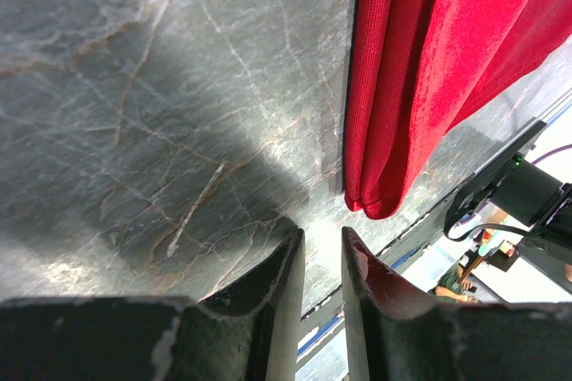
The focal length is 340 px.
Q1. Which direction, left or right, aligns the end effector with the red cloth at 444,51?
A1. right

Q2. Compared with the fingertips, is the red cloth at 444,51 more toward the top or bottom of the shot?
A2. top

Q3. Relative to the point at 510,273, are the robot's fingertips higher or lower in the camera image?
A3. higher

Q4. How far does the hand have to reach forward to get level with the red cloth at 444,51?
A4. 0.029 m

